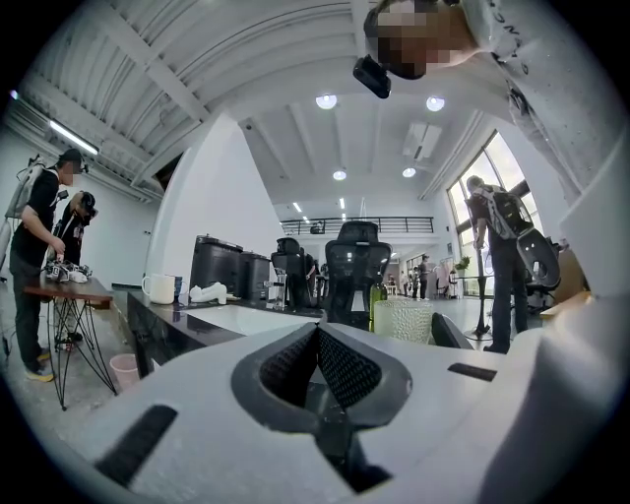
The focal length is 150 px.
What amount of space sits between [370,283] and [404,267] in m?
6.56

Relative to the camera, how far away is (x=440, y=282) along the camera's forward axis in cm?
479.9

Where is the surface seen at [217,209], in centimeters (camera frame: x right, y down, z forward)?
(-137.9, -58.8, 182.3)

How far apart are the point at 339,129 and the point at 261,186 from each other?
123.04 inches

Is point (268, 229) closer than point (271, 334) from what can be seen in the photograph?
No

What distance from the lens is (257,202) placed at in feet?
9.56

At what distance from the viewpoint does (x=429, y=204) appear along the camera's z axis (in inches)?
221.87

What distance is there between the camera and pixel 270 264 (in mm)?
2564

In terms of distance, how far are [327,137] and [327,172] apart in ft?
5.04

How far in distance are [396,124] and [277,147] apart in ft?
13.25

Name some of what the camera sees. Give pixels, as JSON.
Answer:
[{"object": "cup", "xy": [401, 320]}]

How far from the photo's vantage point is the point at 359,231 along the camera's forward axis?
1.07m

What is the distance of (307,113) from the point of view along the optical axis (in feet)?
11.39

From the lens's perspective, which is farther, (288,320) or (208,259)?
(208,259)

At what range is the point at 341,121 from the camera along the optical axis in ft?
11.90

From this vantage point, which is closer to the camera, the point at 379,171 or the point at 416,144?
the point at 416,144

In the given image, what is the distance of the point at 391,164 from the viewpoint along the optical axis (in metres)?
4.93

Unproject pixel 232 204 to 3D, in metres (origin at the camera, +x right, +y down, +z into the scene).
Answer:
(-1.343, -0.762, 2.177)
